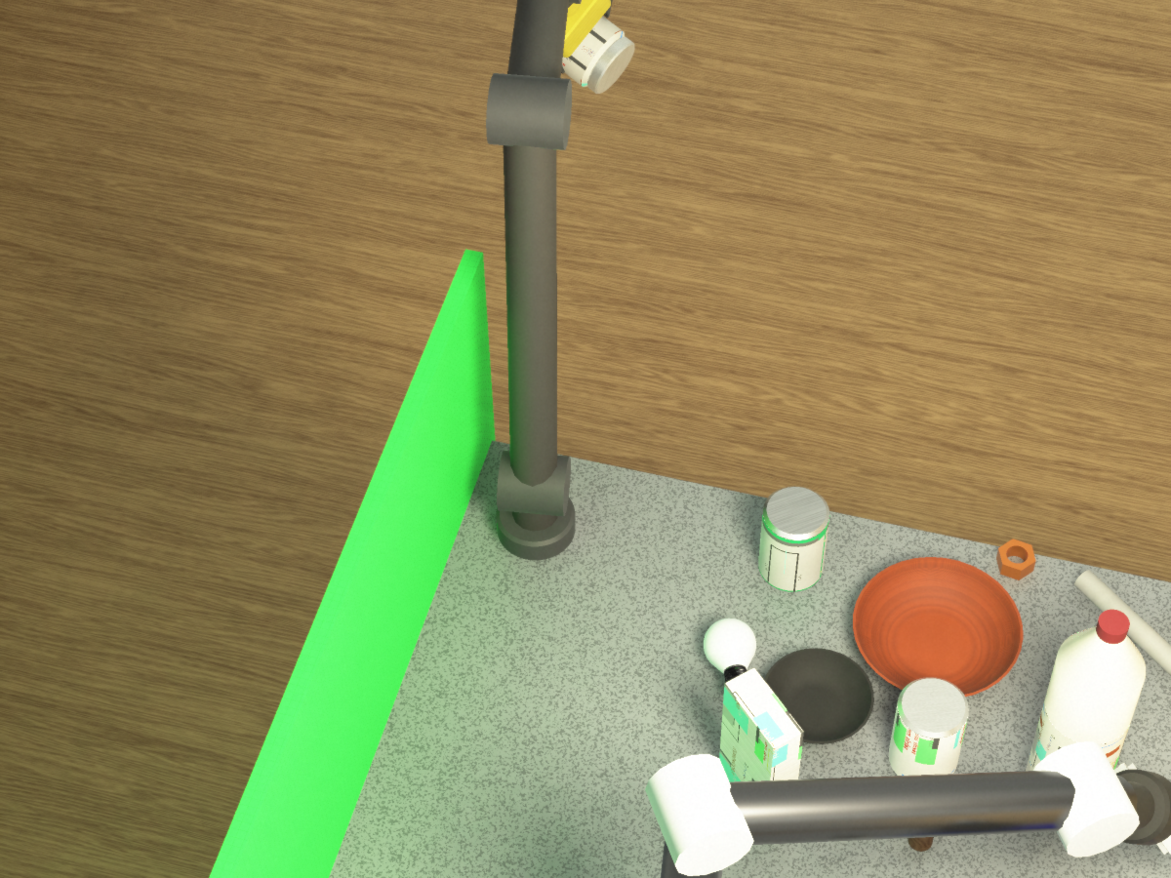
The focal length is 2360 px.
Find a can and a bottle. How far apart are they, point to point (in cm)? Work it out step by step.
Can: pixel (928, 728), depth ≈ 244.3 cm
Bottle: pixel (1091, 691), depth ≈ 231.4 cm
Gap across the image ≈ 15.0 cm
Depth gap = 244.3 − 231.4 = 12.9 cm
Straight-line distance = √(gap across the image² + depth gap²) = √(15.0² + 12.9²) = 19.8 cm
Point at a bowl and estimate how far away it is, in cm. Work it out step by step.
Position in the image: (938, 624)
Opposite edges: (852, 617), (1022, 633)
Size in the image = √((1022 − 852)² + (633 − 617)²) = 171 px
Real size ≈ 18.6 cm
Distance from the camera = focal length × real size / size in the image = 2360 × 18.6 / 171 = 256.7 cm
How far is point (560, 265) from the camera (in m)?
4.182
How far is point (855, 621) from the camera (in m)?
2.608
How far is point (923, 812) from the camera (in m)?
2.107
